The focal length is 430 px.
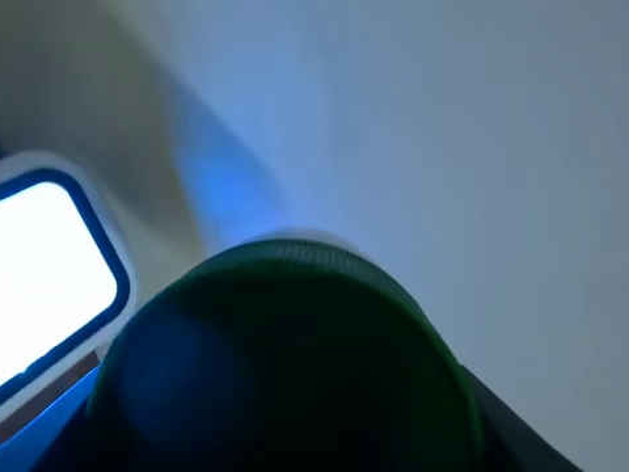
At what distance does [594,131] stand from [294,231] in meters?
0.12

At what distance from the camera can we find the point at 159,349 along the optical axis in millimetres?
64

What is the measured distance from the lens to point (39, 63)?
8.25 inches

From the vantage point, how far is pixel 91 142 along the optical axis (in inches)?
8.60

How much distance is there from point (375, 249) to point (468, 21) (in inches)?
3.77

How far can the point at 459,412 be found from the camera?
6.5 centimetres

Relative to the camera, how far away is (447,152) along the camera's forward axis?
0.17m

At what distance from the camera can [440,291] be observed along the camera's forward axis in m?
0.20

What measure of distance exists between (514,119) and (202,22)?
133 millimetres

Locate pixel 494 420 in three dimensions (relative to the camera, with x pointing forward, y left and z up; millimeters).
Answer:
(71, -28, -29)

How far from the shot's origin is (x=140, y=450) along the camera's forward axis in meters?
0.06

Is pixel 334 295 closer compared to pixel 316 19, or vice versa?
pixel 334 295

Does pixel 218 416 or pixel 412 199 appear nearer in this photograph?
pixel 218 416

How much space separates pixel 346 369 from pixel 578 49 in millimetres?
147

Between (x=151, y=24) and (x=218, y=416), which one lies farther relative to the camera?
(x=151, y=24)

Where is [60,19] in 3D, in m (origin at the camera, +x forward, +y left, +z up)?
(0.198, 0.126, 0.108)

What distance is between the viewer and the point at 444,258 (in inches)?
7.45

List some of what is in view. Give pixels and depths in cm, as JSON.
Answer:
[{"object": "green bottle", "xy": [288, 354], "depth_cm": 6.4}]
